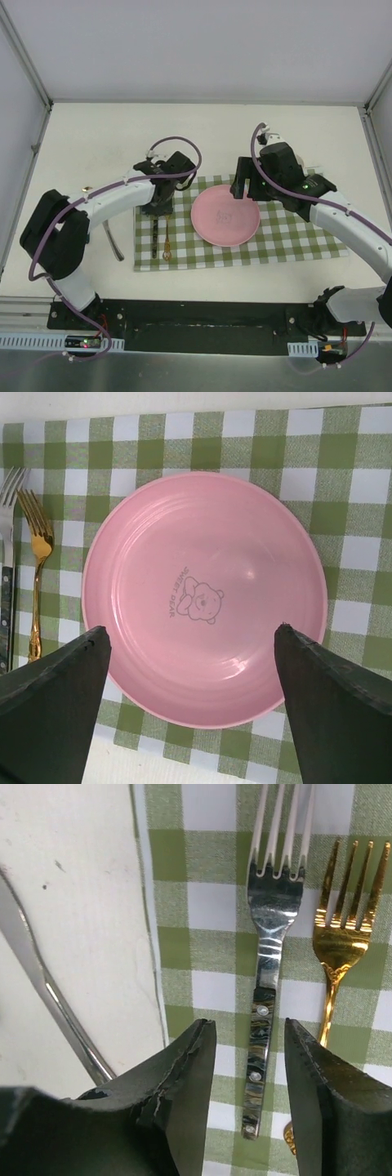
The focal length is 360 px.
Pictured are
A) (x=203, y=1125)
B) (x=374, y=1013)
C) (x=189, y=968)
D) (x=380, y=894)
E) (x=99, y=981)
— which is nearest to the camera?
(x=203, y=1125)

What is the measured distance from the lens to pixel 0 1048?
29.2 cm

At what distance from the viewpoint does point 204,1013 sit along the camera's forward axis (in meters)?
0.212

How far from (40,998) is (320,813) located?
0.207 metres

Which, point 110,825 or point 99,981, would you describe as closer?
point 110,825

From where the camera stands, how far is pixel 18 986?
25.7cm

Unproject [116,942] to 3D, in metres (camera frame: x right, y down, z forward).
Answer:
(-0.045, -0.022, 0.214)

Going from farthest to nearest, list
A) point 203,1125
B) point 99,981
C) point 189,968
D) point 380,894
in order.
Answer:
point 99,981 > point 189,968 > point 380,894 > point 203,1125

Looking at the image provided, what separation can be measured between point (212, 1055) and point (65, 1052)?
0.540 feet

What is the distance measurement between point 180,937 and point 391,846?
11.2cm

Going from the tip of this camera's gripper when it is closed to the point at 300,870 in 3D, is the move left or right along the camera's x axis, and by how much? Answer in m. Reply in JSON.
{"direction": "right", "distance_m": 0.023}

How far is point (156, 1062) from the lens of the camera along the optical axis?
0.099 m

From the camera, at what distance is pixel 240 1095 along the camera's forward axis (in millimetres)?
231

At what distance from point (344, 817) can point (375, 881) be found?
31mm

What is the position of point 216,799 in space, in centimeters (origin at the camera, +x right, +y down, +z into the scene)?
(1.0, -8.1, 16.1)

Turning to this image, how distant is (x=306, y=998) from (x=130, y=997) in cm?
10.8

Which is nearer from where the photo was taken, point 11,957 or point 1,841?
point 1,841

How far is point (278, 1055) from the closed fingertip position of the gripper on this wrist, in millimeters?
69

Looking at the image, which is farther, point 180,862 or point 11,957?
point 11,957

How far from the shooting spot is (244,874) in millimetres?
171

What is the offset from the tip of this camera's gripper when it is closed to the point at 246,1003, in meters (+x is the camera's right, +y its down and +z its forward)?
(0.007, -0.007, 0.052)

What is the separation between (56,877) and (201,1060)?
149 millimetres

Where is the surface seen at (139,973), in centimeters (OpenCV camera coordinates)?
(-3.3, -0.4, 21.7)

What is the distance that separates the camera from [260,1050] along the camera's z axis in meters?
0.199

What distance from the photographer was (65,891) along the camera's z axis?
211 mm

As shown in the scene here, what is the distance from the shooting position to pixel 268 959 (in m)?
0.175

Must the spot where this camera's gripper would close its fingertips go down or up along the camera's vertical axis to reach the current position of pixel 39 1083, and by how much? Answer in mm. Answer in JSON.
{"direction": "down", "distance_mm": 60}
